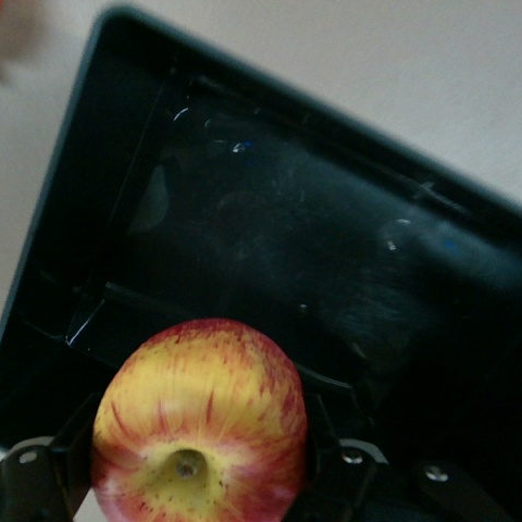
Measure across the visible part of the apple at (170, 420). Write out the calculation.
Real size ≈ 6.4 cm
Opposite edges: (95, 420), (307, 420)
Size in the image = 307 − 95 = 212 px
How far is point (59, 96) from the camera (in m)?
0.287
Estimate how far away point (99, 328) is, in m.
0.335
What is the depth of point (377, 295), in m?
0.316
